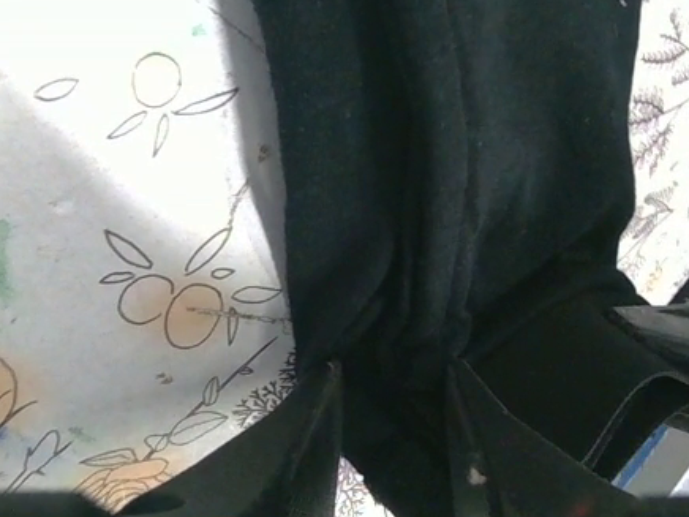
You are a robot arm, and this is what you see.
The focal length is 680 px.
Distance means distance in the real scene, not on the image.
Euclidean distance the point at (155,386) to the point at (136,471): 0.02 metres
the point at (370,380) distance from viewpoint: 0.15 metres
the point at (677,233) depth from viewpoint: 0.24 metres
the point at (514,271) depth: 0.17 metres
